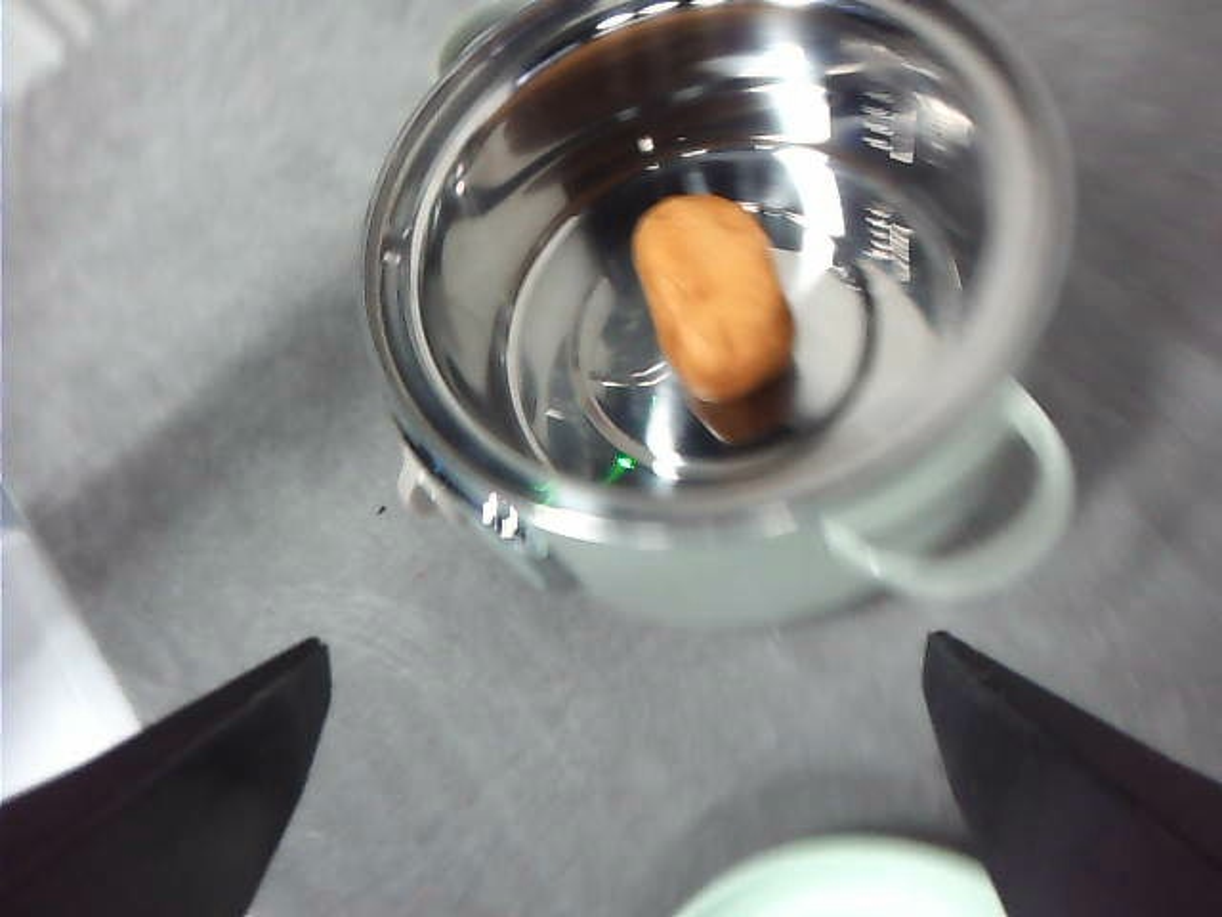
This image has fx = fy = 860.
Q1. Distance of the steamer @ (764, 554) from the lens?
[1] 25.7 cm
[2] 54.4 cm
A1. 1

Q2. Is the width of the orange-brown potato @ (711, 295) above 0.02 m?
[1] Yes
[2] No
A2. 1

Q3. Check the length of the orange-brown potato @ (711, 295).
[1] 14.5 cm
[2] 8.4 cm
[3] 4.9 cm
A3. 2

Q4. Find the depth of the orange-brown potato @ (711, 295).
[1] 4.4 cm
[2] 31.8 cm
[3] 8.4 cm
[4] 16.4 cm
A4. 2

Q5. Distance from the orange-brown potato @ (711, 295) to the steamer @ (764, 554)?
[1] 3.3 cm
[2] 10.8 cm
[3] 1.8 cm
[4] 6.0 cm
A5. 2

